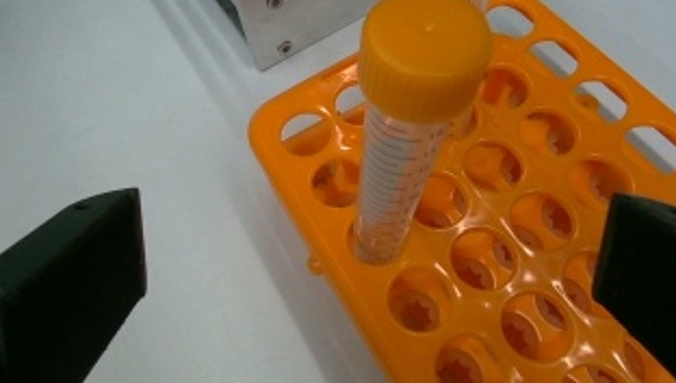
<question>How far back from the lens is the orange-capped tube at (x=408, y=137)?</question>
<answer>The camera is 85 mm from the orange-capped tube at (x=408, y=137).</answer>
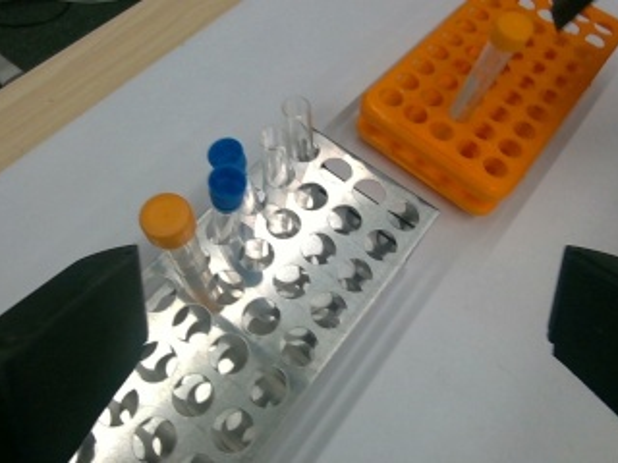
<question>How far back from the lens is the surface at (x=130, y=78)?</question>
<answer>The camera is 390 mm from the surface at (x=130, y=78).</answer>
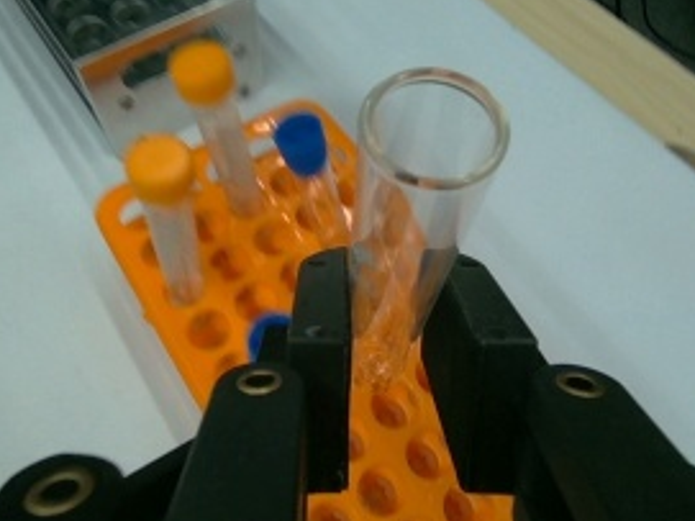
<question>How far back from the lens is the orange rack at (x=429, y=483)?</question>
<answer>The camera is 207 mm from the orange rack at (x=429, y=483).</answer>
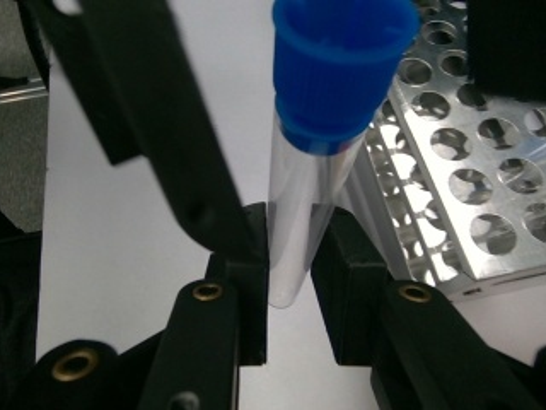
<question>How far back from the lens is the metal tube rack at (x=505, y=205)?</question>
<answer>The camera is 167 mm from the metal tube rack at (x=505, y=205).</answer>
